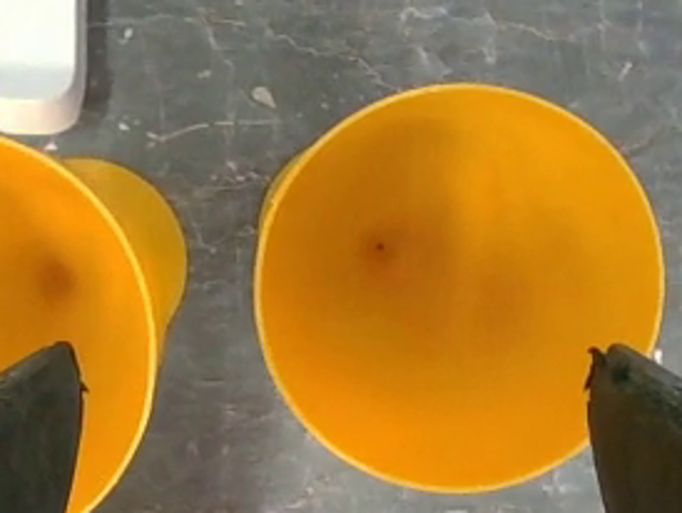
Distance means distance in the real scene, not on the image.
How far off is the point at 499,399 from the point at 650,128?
181mm

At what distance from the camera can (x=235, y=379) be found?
1.176 feet

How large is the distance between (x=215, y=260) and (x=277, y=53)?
3.05 inches

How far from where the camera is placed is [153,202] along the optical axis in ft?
1.11

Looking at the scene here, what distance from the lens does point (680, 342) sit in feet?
1.23

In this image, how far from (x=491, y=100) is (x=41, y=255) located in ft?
0.48

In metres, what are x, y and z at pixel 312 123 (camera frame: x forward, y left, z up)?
(0.353, 0.010, 0.048)

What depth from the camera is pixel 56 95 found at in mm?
317

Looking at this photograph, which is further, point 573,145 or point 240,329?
point 240,329

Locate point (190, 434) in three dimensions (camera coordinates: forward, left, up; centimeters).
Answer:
(35.9, 5.6, -6.6)

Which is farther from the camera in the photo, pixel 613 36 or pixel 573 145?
pixel 613 36

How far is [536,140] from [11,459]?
0.14 m

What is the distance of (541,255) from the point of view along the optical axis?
24.5cm

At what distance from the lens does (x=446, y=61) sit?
0.36m

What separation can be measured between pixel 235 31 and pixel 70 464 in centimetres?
23.0

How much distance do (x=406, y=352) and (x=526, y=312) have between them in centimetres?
3.3

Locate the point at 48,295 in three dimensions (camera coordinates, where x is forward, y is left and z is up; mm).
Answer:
(285, 86, -11)

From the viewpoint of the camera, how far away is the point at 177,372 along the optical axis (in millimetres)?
356

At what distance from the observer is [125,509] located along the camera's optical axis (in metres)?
0.36

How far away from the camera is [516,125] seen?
0.21 m
